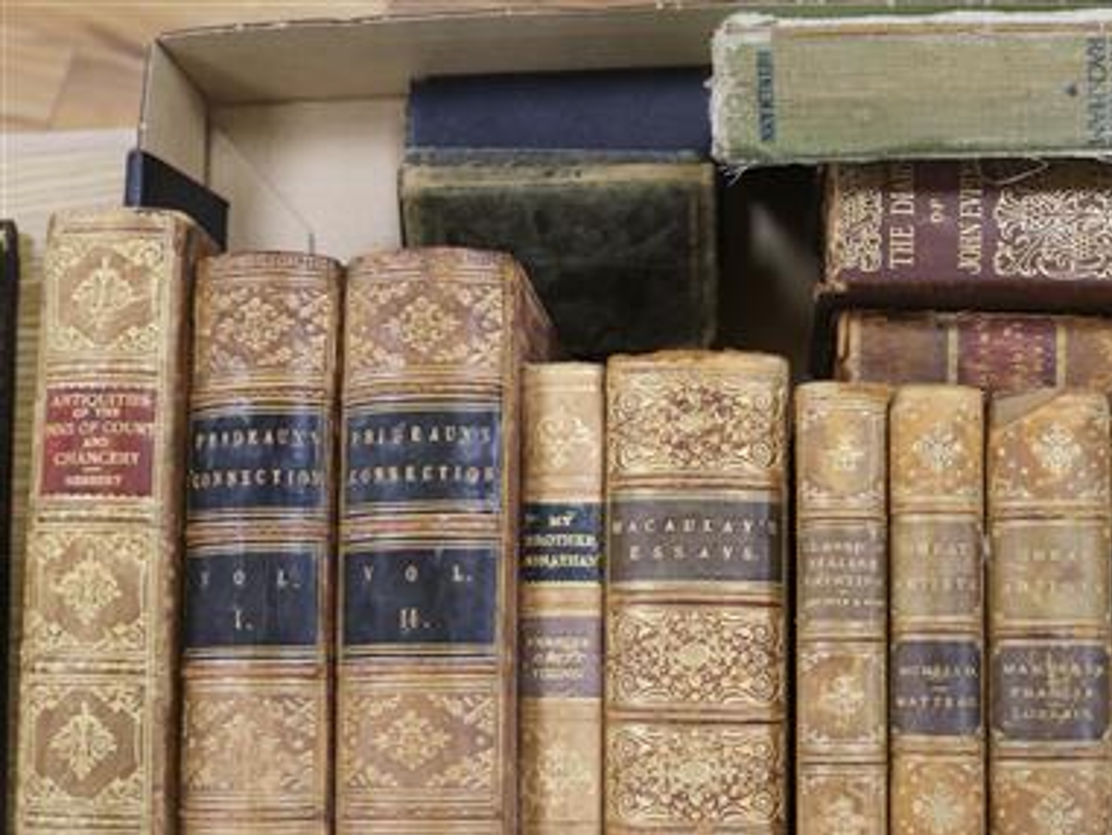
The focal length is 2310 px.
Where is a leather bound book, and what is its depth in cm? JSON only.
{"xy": [424, 705], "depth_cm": 56.2}
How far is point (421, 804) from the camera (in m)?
0.56
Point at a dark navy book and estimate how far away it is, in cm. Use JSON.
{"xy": [564, 112], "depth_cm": 65.9}
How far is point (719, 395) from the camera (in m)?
0.58
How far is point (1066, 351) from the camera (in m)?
0.61
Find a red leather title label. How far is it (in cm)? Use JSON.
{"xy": [97, 442], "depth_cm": 56.9}
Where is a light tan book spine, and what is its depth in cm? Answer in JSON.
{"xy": [255, 716], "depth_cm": 56.7}
